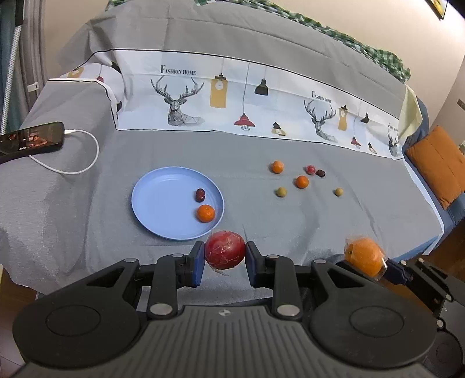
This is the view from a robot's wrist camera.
Prompt: For an observer way out past the date and the red apple, facing the camera, which would be the foreground object, the red apple or the date?
A. the red apple
B. the date
Response: B. the date

Prompt: If a flash went off at the camera, which object would its light reach last, the red apple or the tangerine at (205,213)?
A. the red apple
B. the tangerine
Response: B. the tangerine

